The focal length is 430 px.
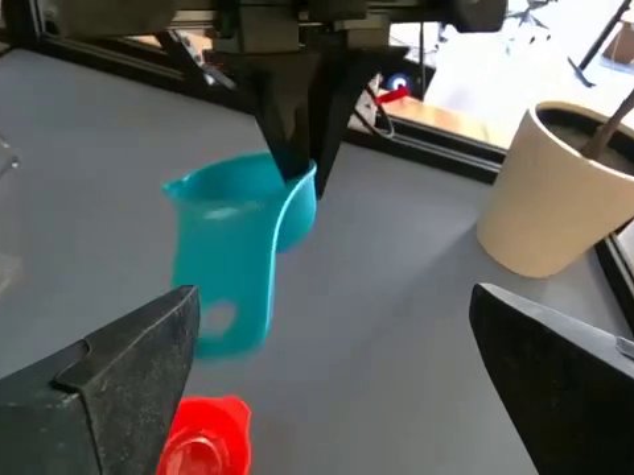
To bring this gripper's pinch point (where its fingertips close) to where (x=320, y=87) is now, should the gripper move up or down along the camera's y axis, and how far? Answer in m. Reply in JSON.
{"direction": "up", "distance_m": 0.085}

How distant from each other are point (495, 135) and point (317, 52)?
1.644 ft

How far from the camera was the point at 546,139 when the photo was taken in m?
0.354

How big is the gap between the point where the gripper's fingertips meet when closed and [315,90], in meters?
0.118

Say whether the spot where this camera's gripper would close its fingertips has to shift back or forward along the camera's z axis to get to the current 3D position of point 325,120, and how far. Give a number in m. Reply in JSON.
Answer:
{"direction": "forward", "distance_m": 0.084}

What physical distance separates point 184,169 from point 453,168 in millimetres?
328

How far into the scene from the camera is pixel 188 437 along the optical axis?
239 millimetres

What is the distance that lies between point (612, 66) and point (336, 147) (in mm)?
4132

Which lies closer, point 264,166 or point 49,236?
point 264,166

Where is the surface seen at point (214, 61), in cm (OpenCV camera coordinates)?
(-4.1, -7.1, 17.1)

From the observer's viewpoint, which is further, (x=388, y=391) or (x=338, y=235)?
(x=338, y=235)

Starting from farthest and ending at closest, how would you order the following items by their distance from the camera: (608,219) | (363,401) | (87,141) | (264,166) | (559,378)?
(87,141)
(608,219)
(363,401)
(264,166)
(559,378)

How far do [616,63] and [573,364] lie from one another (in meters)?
4.232

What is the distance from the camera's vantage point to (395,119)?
1.864 feet

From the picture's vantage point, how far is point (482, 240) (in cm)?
45.1

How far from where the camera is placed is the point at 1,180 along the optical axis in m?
0.371

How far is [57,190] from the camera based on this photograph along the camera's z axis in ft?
1.239

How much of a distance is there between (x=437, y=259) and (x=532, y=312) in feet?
1.139

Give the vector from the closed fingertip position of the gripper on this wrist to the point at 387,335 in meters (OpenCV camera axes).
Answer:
(0.049, 0.061, 0.238)

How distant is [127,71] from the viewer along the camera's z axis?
536 millimetres

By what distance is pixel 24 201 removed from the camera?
1.181 feet

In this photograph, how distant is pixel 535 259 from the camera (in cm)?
41.4

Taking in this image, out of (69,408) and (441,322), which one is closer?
(69,408)

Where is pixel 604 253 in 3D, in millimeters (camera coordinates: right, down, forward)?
(317, 18, 475)

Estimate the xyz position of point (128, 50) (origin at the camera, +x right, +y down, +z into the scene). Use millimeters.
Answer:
(-247, -245, 552)

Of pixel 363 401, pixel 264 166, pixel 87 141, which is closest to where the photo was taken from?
pixel 264 166

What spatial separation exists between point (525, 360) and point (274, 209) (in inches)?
3.82
